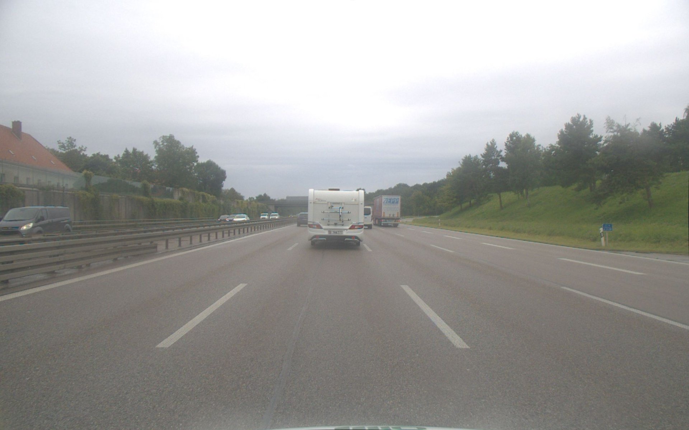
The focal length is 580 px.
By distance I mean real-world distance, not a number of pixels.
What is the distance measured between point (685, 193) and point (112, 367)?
172ft

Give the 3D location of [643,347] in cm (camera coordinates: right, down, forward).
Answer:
(345, 153, 682)

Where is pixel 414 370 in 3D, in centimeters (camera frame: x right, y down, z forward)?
(64, 151, 577)

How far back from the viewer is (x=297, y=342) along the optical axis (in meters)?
6.91

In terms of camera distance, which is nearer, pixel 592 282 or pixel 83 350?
pixel 83 350

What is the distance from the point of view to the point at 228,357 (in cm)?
614

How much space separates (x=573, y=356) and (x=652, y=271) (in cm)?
1211

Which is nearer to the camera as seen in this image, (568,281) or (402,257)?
(568,281)

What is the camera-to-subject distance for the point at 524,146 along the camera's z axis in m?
79.5

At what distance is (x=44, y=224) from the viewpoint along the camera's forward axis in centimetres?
3091

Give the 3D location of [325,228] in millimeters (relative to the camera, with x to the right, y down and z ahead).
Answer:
(-1025, 649, 23970)

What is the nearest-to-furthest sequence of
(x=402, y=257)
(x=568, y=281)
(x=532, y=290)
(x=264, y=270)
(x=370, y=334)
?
(x=370, y=334), (x=532, y=290), (x=568, y=281), (x=264, y=270), (x=402, y=257)

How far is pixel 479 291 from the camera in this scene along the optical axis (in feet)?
38.3

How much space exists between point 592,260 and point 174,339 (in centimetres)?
1713

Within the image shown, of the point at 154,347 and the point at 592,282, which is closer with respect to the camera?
the point at 154,347

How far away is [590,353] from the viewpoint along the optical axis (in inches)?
252

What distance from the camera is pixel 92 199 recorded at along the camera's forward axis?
211 feet

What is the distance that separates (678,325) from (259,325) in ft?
19.5

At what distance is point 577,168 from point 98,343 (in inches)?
2530

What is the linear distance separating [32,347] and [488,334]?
5415 mm

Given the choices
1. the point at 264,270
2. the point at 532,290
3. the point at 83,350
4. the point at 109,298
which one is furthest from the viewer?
the point at 264,270

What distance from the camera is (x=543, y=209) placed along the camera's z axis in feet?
235

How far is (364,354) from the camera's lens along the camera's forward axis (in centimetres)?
635
